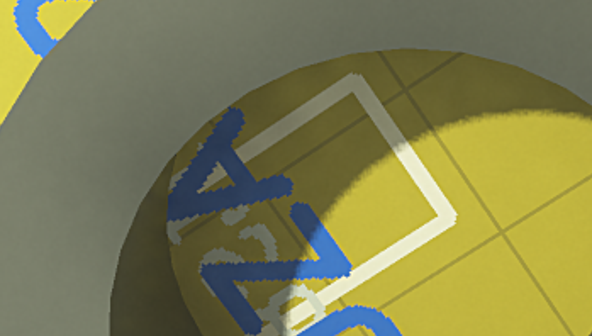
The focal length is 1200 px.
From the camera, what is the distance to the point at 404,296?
0.202m

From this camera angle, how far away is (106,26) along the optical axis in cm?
14.4

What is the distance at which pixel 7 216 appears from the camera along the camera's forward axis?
0.494 ft

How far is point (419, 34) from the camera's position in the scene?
0.142 metres

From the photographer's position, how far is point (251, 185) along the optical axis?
0.650 ft
